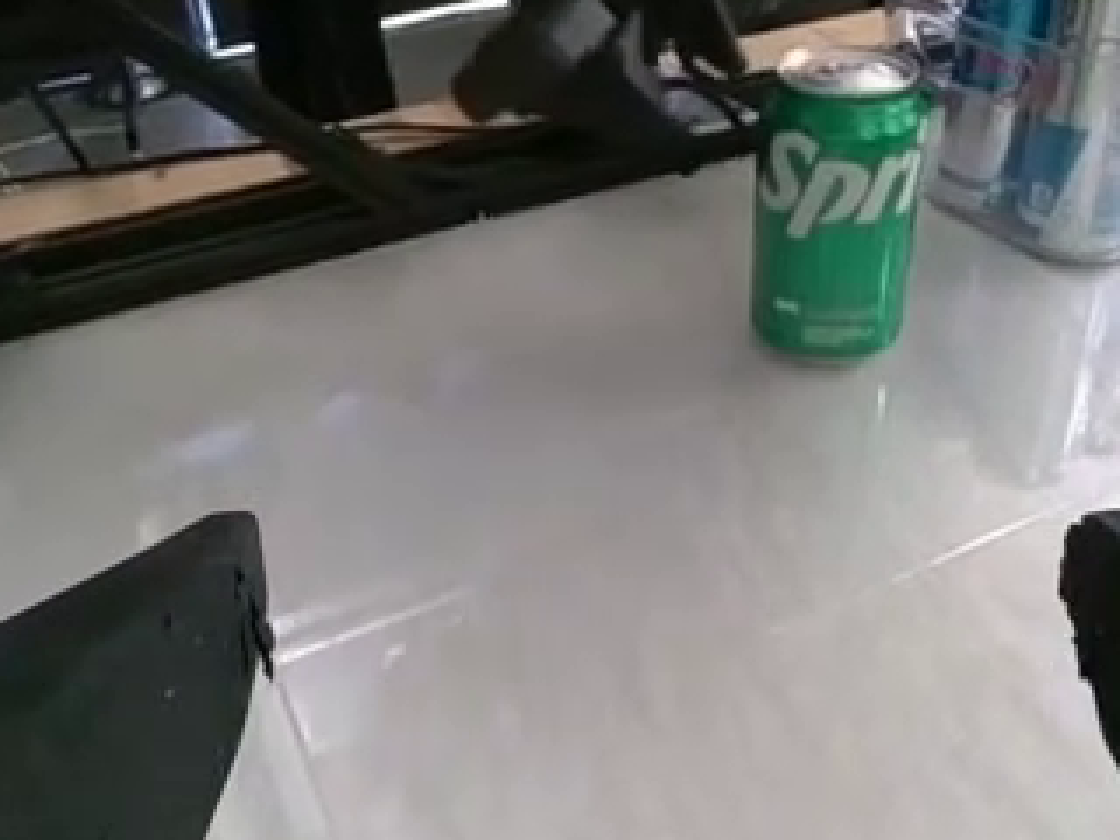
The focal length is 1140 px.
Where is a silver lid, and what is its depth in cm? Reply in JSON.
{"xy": [838, 75], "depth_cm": 42.8}
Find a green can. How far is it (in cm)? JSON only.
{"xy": [838, 173], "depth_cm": 43.1}
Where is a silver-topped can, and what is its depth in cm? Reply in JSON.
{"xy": [1086, 145], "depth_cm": 52.0}
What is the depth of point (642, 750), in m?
0.334
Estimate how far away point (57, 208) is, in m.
0.641
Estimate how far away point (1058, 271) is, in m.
0.550
